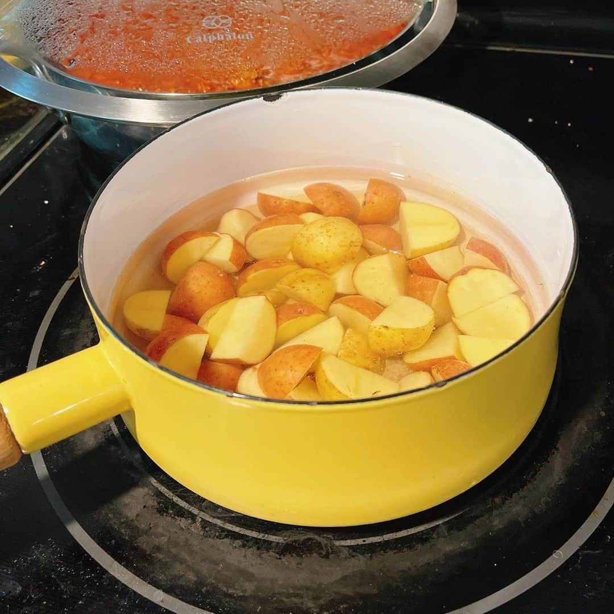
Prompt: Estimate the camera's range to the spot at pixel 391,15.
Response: approximately 58.5 centimeters

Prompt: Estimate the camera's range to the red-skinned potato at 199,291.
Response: approximately 45.5 centimeters

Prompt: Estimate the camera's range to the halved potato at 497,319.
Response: approximately 43.4 centimeters

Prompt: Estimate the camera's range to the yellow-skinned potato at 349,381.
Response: approximately 39.4 centimeters

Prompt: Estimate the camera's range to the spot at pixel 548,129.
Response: approximately 60.6 centimeters

